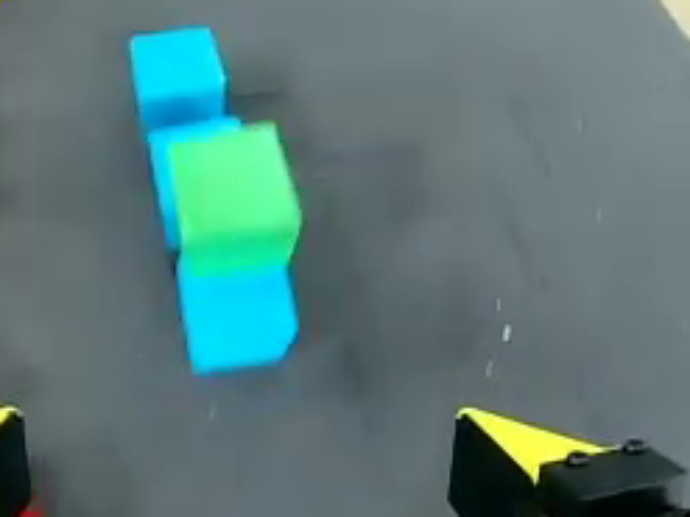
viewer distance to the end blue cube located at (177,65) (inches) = 8
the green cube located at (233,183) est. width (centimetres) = 3
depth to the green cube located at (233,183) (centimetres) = 15
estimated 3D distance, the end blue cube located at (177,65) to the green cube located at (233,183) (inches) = 3
